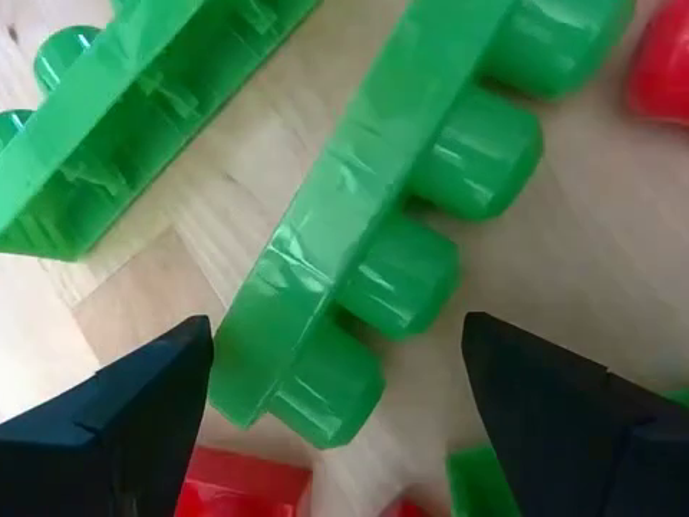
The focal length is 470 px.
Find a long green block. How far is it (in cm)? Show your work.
Location: (190, 45)
Edges: (55, 35), (179, 150)
Apparent span = √((179 − 55)² + (150 − 35)²) = 169 px
True span ≈ 3.9 cm
Depth = focal length × true span ÷ apparent span = 470 × 3.9 ÷ 169 = 10.8 cm
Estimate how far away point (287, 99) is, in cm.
11.1
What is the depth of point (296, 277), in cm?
9.0
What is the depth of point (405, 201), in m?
0.103
